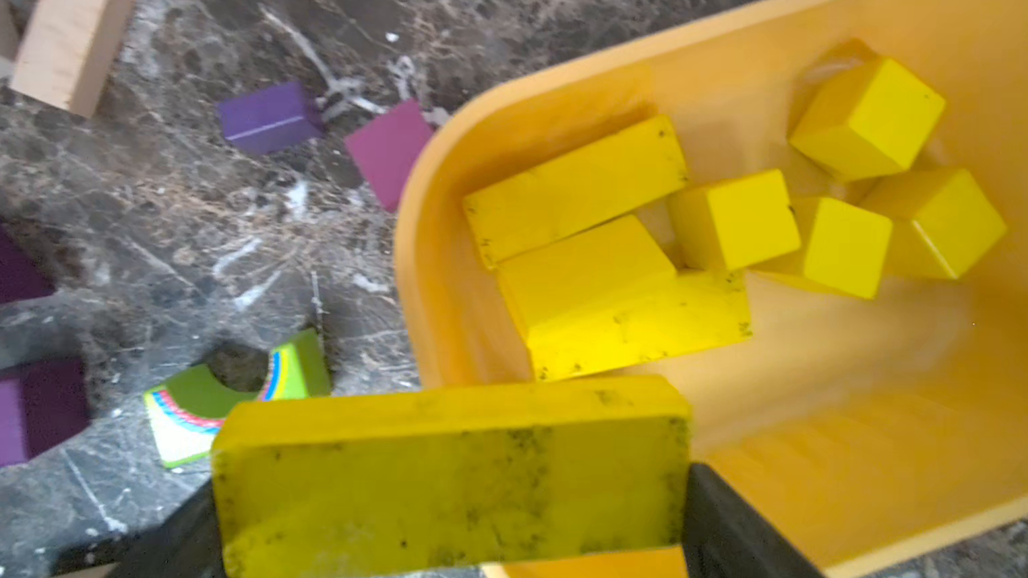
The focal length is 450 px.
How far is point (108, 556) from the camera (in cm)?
19.4
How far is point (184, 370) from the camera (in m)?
0.184
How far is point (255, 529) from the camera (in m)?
0.083
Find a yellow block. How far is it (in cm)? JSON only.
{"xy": [365, 486], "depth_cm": 8.3}
